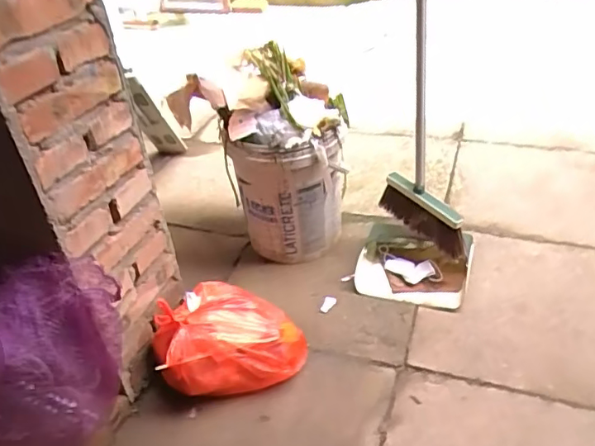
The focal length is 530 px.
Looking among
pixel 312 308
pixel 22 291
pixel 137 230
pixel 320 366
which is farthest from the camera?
pixel 312 308

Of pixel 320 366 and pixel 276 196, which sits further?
pixel 276 196

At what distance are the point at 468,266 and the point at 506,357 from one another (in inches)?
9.80

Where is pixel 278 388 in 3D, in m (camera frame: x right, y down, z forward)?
(-0.041, 0.350, 1.117)

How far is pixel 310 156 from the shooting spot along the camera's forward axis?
1263mm

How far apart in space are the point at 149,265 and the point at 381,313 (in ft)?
1.841

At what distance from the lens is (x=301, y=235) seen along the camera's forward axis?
55.88 inches

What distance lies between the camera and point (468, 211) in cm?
157.9

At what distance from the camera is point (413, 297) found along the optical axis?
1316mm

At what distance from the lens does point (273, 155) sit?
125.0cm

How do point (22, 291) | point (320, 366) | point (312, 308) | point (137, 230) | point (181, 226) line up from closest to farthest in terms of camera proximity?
1. point (22, 291)
2. point (137, 230)
3. point (320, 366)
4. point (312, 308)
5. point (181, 226)

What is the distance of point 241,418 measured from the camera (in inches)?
41.99

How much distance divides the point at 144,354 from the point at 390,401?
20.90 inches

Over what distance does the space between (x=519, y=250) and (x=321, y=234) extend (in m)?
0.539

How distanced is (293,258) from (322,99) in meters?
0.440

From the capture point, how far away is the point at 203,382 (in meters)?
1.054

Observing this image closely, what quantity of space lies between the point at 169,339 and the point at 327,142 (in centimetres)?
58.5

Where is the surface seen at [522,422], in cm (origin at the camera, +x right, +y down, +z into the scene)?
(44.2, 39.1, 103.9)

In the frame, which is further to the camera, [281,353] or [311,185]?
[311,185]

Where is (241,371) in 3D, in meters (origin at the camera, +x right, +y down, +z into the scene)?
(-0.113, 0.300, 1.070)

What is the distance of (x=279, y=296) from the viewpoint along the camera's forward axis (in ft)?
4.440

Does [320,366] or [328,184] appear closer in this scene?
[320,366]

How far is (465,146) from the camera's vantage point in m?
1.919
